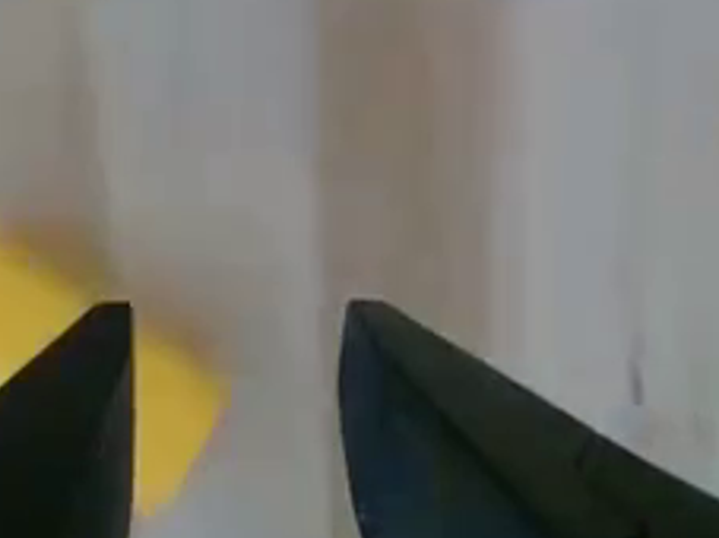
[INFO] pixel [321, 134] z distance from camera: 22 centimeters
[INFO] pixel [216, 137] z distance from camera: 21 centimeters
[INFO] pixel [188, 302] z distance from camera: 22 centimeters
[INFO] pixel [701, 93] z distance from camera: 22 centimeters
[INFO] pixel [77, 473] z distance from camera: 7 centimeters
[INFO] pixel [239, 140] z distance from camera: 21 centimeters
